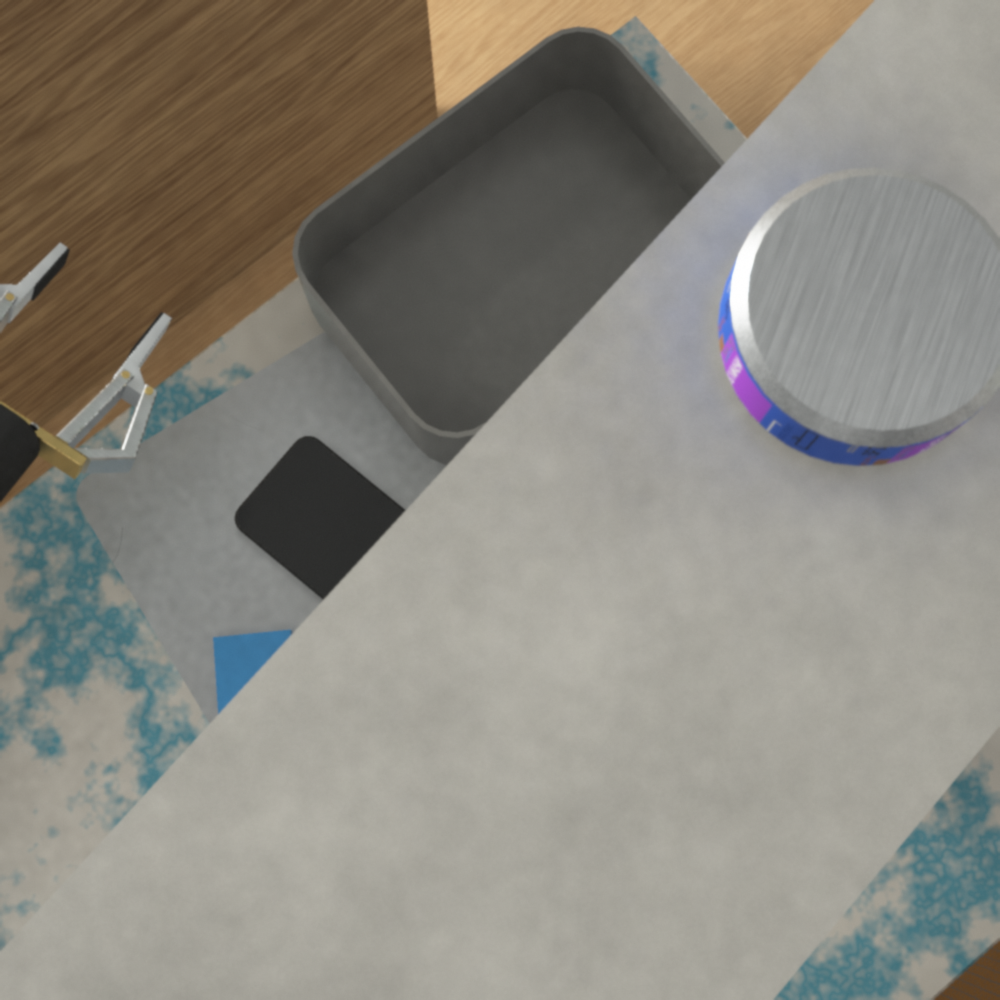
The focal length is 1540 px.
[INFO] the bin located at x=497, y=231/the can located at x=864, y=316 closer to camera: the can
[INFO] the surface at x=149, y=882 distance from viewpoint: 0.451 m
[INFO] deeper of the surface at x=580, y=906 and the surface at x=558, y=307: the surface at x=558, y=307
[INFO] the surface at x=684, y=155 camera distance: 0.993 m
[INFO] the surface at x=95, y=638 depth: 0.986 m
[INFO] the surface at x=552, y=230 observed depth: 1.031 m
